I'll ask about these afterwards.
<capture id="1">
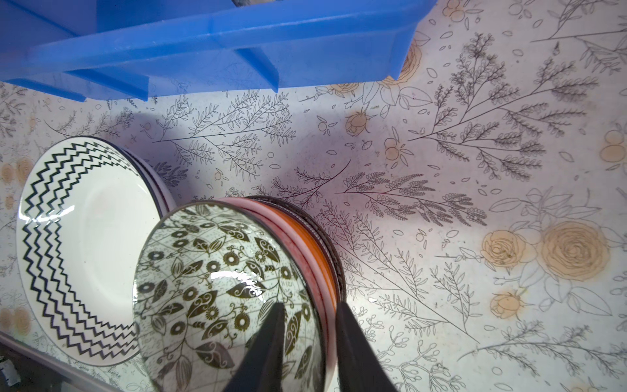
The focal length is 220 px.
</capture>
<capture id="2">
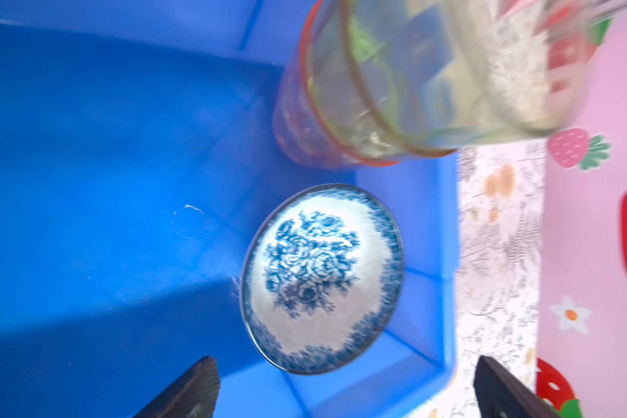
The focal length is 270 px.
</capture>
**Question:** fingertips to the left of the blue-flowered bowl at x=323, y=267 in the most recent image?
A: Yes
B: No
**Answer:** B

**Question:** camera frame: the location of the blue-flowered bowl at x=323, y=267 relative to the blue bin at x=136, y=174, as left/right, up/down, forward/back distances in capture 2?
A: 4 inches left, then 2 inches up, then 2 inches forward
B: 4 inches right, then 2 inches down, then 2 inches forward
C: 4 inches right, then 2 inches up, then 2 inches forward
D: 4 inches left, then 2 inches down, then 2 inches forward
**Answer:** B

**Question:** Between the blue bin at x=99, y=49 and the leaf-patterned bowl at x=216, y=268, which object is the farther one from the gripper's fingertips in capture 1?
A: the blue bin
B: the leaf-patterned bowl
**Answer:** A

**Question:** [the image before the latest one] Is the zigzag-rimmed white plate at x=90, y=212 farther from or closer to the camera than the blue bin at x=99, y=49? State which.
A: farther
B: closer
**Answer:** A

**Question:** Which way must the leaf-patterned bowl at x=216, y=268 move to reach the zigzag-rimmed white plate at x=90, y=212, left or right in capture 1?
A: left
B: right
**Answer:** A

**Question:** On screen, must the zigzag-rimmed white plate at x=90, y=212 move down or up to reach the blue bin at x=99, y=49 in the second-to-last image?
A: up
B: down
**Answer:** A

